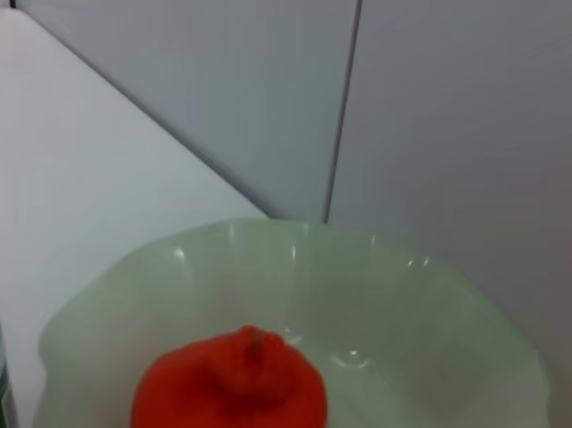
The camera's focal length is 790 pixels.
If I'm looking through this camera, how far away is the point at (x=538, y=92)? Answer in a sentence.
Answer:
From where the picture was taken, the point at (x=538, y=92) is about 32.4 centimeters away.
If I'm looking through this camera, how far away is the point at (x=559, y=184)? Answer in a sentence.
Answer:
From where the picture was taken, the point at (x=559, y=184) is about 33.2 centimeters away.
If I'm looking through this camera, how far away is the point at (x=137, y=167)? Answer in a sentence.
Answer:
From where the picture was taken, the point at (x=137, y=167) is about 53.2 centimeters away.
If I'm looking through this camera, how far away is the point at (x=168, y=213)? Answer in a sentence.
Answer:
From where the picture was taken, the point at (x=168, y=213) is about 49.7 centimeters away.
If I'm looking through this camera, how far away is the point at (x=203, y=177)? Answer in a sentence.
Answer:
From where the picture was taken, the point at (x=203, y=177) is about 52.9 centimeters away.
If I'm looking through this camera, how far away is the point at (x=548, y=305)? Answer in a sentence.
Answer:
From where the picture was taken, the point at (x=548, y=305) is about 35.9 centimeters away.
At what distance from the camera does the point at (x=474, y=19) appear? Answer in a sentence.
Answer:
The point at (x=474, y=19) has a depth from the camera of 33.7 centimeters.
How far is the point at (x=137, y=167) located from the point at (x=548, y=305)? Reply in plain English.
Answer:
Straight-line distance, the point at (x=137, y=167) to the point at (x=548, y=305): 28.7 centimeters.
